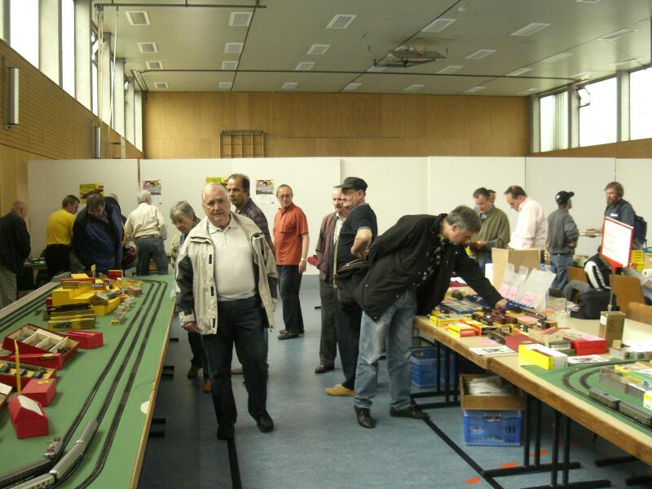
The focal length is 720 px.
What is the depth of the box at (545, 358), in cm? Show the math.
Edges: (518, 351), (567, 363)
Actual size ≈ 27.6 cm
Size in pixels = √((567 - 518)² + (363 - 351)²) = 50 px
Depth = focal length · actual size / size in pixels = 720 · 27.6 / 50 = 397.4 cm
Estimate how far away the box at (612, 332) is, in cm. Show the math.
Edges: (611, 311), (611, 348)
Actual size ≈ 21.2 cm
Size in pixels = 348 - 311 = 37 px
Depth = focal length · actual size / size in pixels = 720 · 21.2 / 37 = 412.5 cm
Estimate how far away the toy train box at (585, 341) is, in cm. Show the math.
Edges: (563, 338), (607, 350)
Actual size ≈ 25.8 cm
Size in pixels = √((607 - 563)² + (350 - 338)²) = 46 px
Depth = focal length · actual size / size in pixels = 720 · 25.8 / 46 = 403.8 cm
